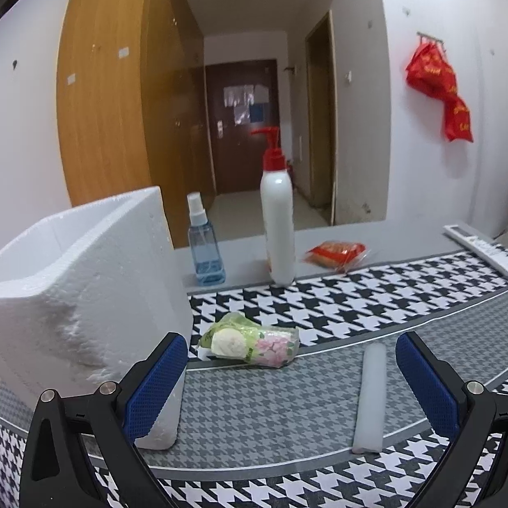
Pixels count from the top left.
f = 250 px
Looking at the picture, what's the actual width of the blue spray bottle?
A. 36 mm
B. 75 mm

A.

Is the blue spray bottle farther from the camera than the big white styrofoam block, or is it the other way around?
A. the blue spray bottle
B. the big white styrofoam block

A.

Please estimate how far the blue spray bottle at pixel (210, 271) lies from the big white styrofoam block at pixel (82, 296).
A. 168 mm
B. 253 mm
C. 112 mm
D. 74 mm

B.

